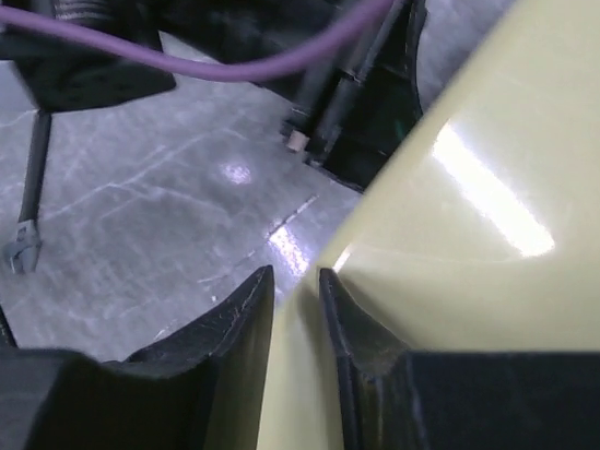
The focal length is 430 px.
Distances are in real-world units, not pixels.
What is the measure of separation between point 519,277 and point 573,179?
0.031m

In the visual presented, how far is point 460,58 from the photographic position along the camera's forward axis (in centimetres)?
31.7

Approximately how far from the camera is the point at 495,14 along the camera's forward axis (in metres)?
0.308

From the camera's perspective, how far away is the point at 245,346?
0.100m

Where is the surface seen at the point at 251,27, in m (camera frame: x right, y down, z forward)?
(-0.025, -0.102, 0.221)

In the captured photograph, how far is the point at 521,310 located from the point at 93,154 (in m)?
0.461

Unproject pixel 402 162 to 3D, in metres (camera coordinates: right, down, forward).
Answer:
(0.033, -0.020, 0.137)

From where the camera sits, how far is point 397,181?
0.445 ft

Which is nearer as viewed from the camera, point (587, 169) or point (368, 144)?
point (587, 169)

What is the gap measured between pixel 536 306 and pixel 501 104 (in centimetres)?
6.0

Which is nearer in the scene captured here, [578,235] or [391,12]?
[578,235]

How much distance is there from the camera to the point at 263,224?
37.5 cm

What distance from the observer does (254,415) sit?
11.6 centimetres

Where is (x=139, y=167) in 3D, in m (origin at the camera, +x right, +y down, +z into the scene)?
(-0.163, -0.058, 0.438)

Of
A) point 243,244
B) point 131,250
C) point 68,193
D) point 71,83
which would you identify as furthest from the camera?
point 68,193

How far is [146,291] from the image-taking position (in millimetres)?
424

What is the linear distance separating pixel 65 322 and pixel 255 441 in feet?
1.399

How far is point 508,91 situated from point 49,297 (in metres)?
0.506

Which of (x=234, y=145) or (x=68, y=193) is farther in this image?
(x=68, y=193)

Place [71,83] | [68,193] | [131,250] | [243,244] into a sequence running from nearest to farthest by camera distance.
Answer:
[71,83] → [243,244] → [131,250] → [68,193]

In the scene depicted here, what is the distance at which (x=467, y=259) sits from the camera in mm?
127

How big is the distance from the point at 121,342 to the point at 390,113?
35.6 centimetres

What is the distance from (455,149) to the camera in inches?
5.13
